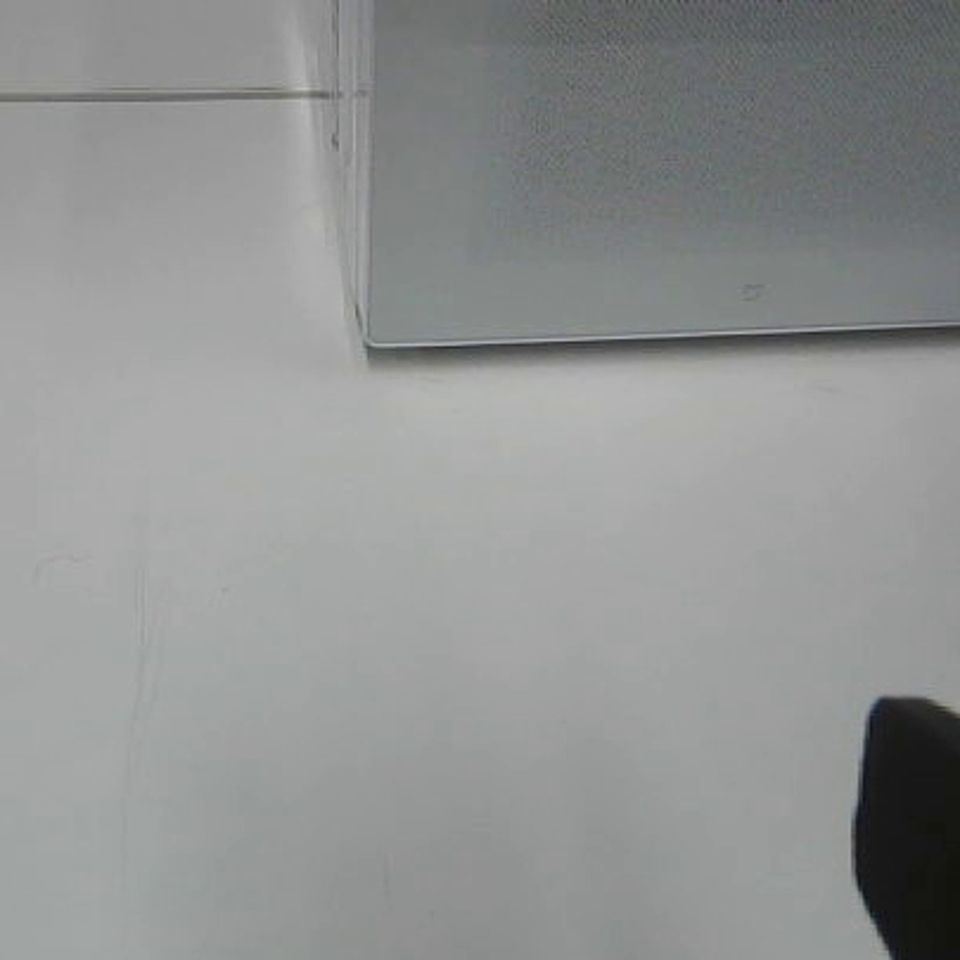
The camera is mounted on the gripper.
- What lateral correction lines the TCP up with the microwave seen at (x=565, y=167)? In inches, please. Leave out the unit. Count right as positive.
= 2.6
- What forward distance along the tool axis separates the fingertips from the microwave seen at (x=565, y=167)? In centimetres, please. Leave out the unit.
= 37.6
